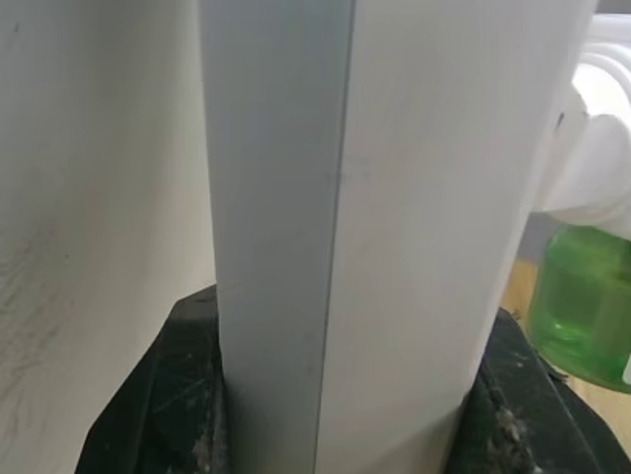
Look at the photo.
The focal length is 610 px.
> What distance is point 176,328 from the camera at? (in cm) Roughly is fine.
About 7 cm
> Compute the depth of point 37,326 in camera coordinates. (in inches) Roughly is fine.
About 3 in
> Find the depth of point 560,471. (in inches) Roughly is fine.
About 2 in
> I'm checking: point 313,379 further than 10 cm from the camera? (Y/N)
N
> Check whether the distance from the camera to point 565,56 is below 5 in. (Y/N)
Y
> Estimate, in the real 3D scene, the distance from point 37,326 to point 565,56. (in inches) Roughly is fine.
About 3 in
